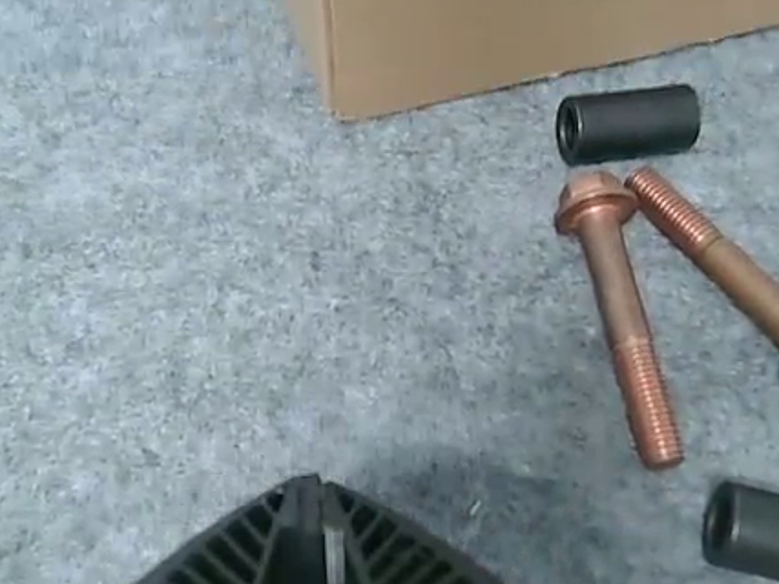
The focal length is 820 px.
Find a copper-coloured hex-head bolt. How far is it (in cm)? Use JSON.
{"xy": [599, 205], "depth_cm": 20.6}
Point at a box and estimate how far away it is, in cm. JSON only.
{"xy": [416, 13], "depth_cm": 20.8}
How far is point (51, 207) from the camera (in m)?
0.220
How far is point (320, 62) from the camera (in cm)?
22.5
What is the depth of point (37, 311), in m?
0.205
